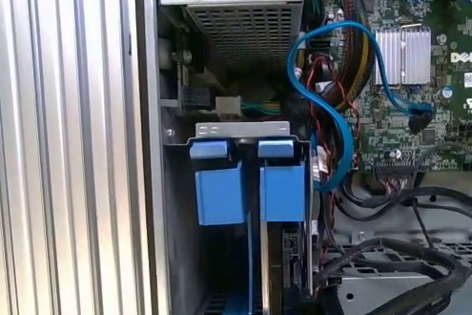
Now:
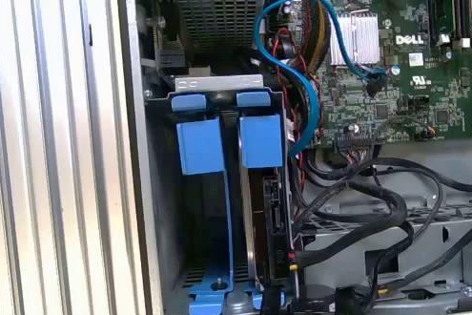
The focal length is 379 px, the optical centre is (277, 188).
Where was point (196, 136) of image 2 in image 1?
[215, 185]
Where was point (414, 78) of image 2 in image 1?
[468, 101]
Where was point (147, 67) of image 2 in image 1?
[169, 107]
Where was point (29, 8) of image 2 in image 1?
[71, 18]
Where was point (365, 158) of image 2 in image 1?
[406, 187]
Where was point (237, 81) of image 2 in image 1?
[261, 128]
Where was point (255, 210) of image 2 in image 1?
[272, 264]
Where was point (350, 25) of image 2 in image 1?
[399, 41]
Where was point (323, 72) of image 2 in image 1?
[366, 91]
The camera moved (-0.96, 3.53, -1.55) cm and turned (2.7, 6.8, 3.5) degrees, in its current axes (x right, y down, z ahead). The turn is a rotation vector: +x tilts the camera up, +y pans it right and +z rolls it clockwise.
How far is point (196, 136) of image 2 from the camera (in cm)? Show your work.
Match in image 1: (215, 185)
Lens distortion: small
Without the rotation = (215, 185) rotated by (-2.7, -6.8, -3.5) degrees = (168, 208)
Disparity in y = 208 - 136 = 72 px
Pixels from centre = 208 - 188 = 20 px
Depth = (focal length * move down - pixels from centre * move ahead) / disparity = (379 * 3.53 - 20 * (-1.55)) / 72 = (1337.87 - (-31)) / 72 = 1368.87 / 72 = 19.0 cm
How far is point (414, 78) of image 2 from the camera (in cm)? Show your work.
Match in image 1: (468, 101)
Lens distortion: small
Without the rotation = (468, 101) rotated by (-2.7, -6.8, -3.5) degrees = (408, 114)
Disparity in y = 114 - 78 = 36 px
Pixels from centre = 114 - 188 = -74 px
Depth = (focal length * move down - pixels from centre * move ahead) / disparity = (379 * 3.53 - (-74) * (-1.55)) / 36 = (1337.87 - 114.7) / 36 = 1223.17 / 36 = 34.0 cm
